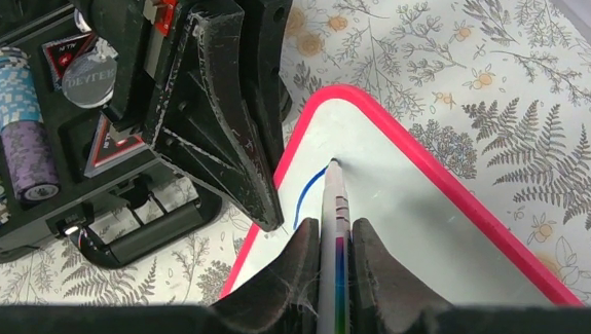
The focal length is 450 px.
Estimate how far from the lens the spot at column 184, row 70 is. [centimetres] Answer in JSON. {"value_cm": 21.0}
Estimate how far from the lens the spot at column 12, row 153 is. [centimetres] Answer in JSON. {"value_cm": 42.5}
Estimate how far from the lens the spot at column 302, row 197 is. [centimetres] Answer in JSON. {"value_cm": 23.2}
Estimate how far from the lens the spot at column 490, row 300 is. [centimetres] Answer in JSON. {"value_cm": 16.3}
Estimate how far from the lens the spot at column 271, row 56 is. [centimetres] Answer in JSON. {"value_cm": 22.7}
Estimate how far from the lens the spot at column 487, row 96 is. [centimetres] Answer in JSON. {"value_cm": 41.7}
